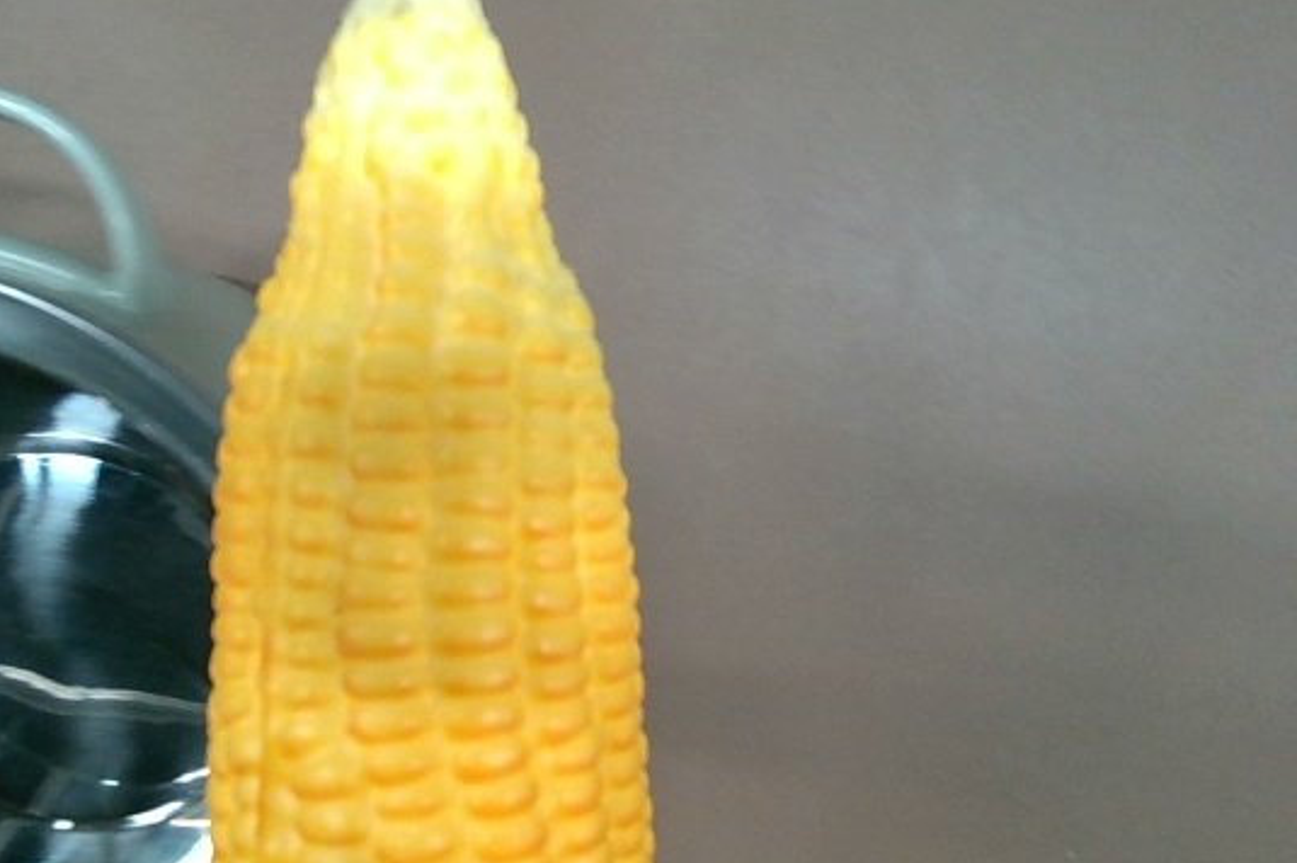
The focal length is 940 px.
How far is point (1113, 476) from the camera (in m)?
0.328
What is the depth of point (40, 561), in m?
0.316
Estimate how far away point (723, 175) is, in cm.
30.7
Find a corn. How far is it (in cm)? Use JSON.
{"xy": [432, 791], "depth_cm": 8.8}
